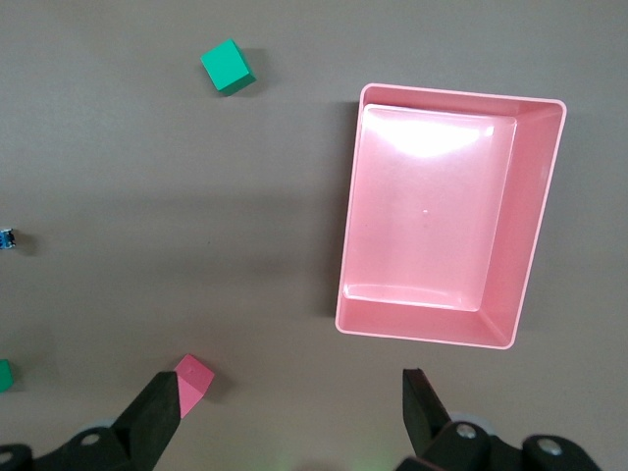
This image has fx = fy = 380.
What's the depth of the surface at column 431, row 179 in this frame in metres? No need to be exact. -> 0.56
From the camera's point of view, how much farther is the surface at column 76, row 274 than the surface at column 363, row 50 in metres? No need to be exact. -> 0.10
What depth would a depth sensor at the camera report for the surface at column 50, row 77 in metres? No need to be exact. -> 0.56
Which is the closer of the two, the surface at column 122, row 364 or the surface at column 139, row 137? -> surface at column 139, row 137
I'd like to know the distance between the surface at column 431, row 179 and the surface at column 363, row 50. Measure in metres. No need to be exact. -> 0.21
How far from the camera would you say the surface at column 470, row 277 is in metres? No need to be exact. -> 0.59
